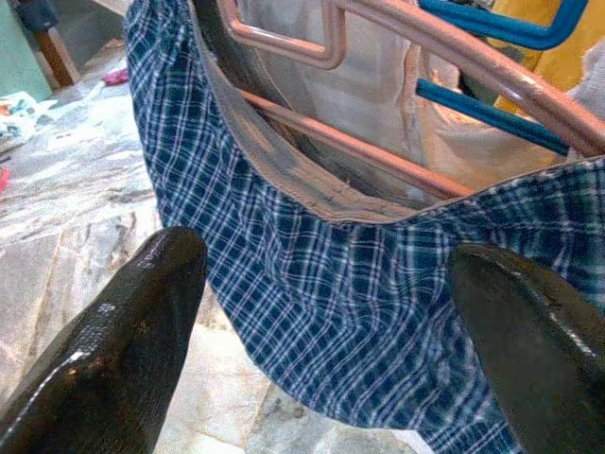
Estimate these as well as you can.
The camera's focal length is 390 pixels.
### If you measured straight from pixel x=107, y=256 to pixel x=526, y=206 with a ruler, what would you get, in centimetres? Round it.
116 cm

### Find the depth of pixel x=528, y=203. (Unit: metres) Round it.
0.11 m

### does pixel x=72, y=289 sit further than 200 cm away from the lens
No

